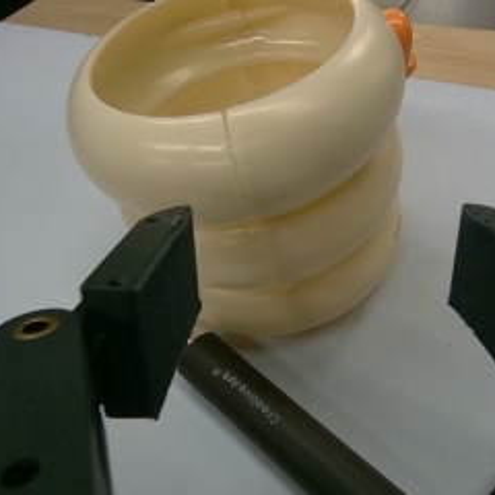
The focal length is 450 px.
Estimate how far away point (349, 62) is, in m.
0.115
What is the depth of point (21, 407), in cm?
5.5
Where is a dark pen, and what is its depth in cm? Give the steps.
Pixel: (287, 419)
Endpoints: (267, 453), (304, 409)
Size in the image = sqrt((304 - 267)^2 + (453 - 409)^2) = 57 px
True size ≈ 1.8 cm
Distance from the camera = focal length * true size / size in the image = 450 * 1.8 / 57 = 14.2 cm
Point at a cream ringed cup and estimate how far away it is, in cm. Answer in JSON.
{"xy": [244, 155], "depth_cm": 10.8}
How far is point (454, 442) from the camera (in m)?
0.144
